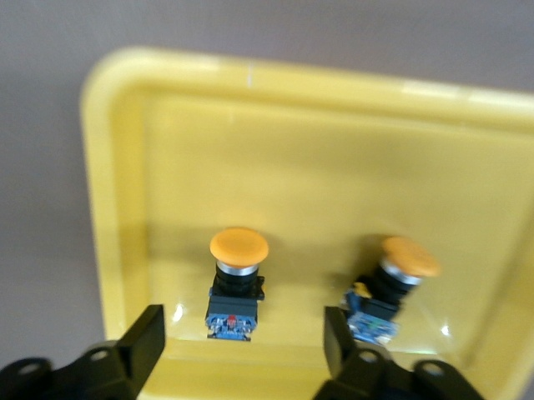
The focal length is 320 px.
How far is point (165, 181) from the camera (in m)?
0.222
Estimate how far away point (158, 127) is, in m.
0.208
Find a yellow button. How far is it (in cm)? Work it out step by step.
Location: (239, 247)
Edges: (210, 247), (268, 247)
Apparent size = 268 - 210 = 58 px
Physical size ~ 3.9 cm
Depth = focal length * physical size / apparent size = 320 * 3.9 / 58 = 21.5 cm
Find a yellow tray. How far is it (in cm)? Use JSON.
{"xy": [325, 160], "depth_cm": 21.9}
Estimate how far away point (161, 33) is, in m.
0.188
